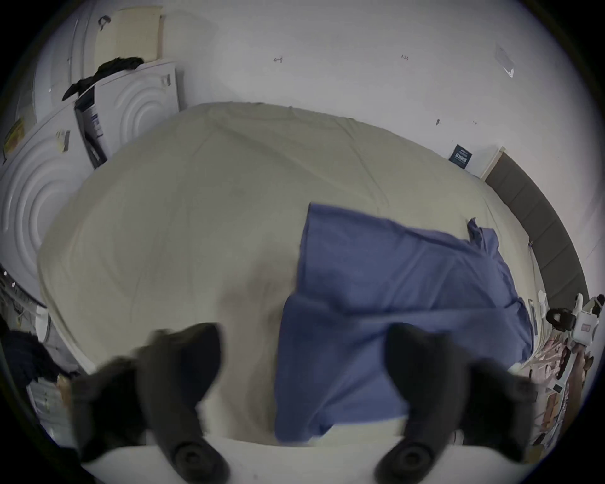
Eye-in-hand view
Which would the camera see as farther away: the spot at (289, 197) or the spot at (386, 100)?

the spot at (386, 100)

how far away is the spot at (236, 350) from the camera in this shot
A rough figure will do.

16 centimeters

please estimate depth for the spot at (333, 399)
A rough figure will do.

14 centimeters

closest to cam between the spot at (321, 240) and the spot at (317, 307)?

the spot at (317, 307)

Tell me the distance from the viewpoint to the spot at (198, 100). A rough figure will do.

78 centimeters

